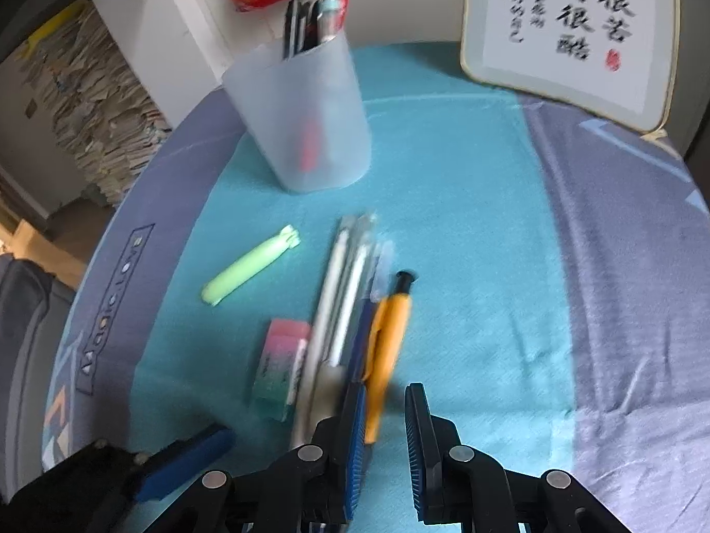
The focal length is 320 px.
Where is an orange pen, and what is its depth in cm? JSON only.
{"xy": [391, 318], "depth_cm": 13.9}
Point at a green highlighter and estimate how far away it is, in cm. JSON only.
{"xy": [260, 257], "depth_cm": 16.9}
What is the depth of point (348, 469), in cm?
7.3
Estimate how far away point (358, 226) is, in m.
0.170
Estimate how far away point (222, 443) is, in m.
0.127
